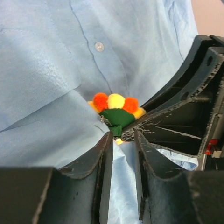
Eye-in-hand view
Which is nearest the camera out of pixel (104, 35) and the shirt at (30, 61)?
the shirt at (30, 61)
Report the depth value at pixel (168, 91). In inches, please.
7.0 inches
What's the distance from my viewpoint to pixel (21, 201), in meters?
0.031 meters
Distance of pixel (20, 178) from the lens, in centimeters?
3.4 centimeters
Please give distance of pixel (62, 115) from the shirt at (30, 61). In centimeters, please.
5.4 centimeters
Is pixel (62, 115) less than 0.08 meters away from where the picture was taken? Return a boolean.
false
